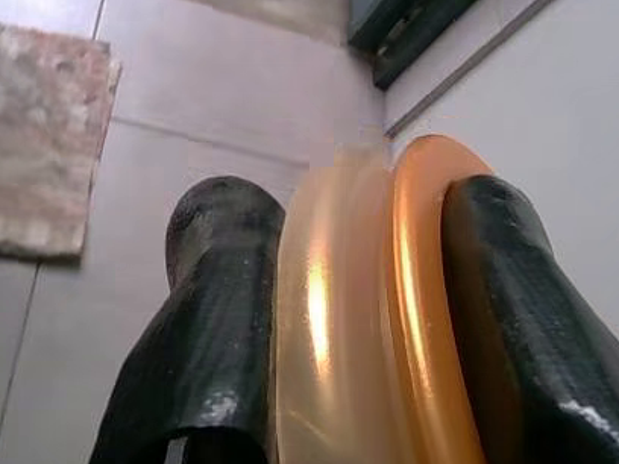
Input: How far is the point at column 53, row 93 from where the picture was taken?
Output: 31.4 in
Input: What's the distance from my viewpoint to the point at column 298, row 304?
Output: 2.7 in
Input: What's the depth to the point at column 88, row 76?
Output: 32.5 in
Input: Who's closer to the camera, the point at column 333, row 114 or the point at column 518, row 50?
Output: The point at column 518, row 50
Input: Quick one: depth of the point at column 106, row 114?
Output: 32.3 in
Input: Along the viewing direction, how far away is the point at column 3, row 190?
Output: 29.0 in
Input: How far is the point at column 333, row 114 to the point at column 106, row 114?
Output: 13.8 in
